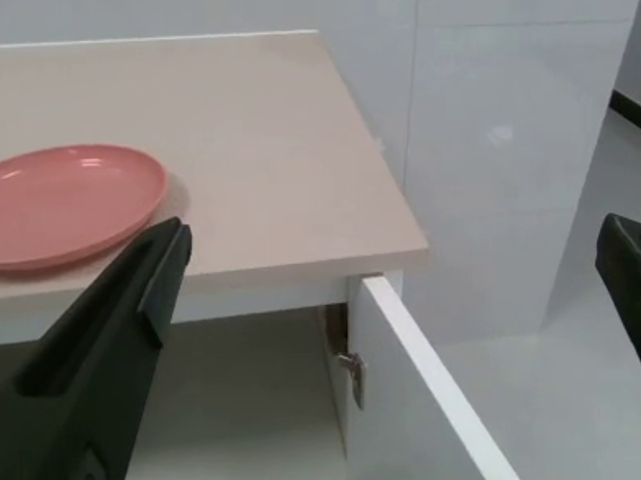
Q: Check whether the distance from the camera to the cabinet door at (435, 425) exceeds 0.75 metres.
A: No
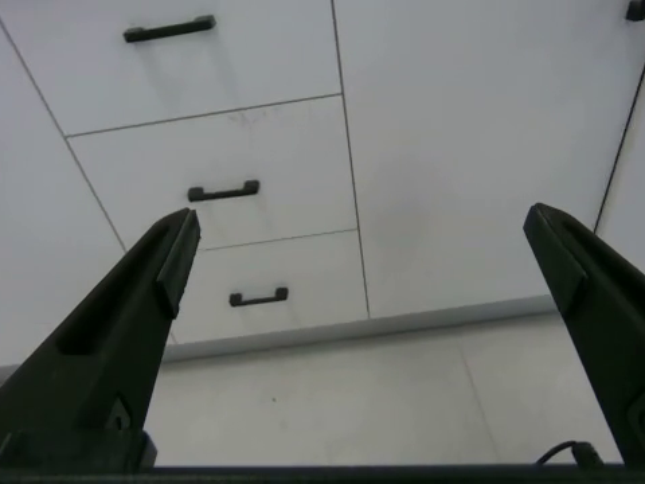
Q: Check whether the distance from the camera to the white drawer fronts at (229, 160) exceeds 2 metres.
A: No
